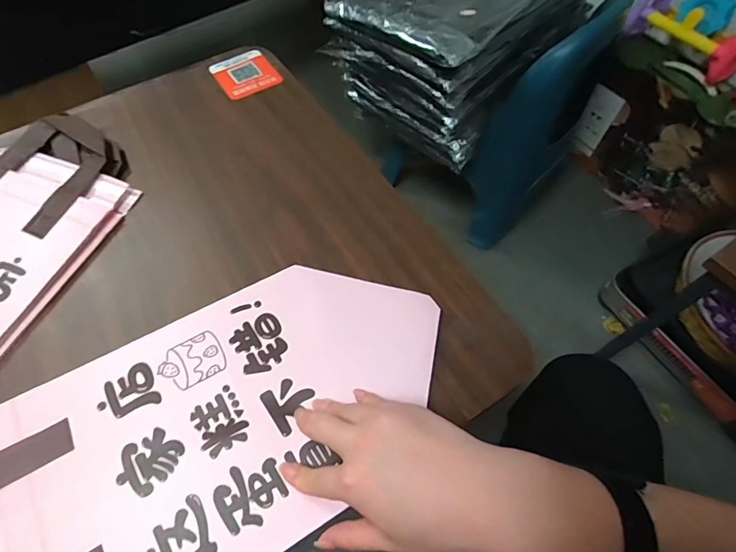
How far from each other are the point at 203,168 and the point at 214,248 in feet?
0.395

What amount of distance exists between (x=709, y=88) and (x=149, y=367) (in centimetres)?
122.3

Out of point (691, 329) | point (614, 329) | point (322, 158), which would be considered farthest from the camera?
point (614, 329)

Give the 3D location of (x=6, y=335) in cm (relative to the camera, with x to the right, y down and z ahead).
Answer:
(-34.5, 5.6, 37.4)

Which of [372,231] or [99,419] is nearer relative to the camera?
[99,419]

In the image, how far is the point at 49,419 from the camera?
0.331 meters

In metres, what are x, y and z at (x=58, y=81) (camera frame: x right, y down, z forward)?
(-0.864, -0.541, 1.099)

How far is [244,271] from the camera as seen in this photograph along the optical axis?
1.392 ft

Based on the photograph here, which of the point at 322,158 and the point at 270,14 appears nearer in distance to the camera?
the point at 322,158

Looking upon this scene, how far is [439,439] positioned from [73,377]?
0.312 m

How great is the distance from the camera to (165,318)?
0.396m

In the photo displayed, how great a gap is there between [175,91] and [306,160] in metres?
0.227

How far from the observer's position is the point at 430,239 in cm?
44.6

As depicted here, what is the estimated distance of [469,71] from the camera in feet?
2.487

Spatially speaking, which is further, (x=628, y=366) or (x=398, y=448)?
(x=628, y=366)

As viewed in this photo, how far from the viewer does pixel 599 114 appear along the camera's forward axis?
3.867 ft

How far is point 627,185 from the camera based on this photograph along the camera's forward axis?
1236 mm

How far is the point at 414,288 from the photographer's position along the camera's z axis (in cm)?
42.5

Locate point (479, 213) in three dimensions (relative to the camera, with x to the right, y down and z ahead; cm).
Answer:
(28.2, -16.3, 110.4)

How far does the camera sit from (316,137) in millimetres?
534

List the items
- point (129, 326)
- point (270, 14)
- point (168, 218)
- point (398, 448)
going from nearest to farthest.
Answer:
point (398, 448) → point (129, 326) → point (168, 218) → point (270, 14)

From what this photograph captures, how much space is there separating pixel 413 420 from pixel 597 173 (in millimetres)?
1262

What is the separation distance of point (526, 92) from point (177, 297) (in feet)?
2.547
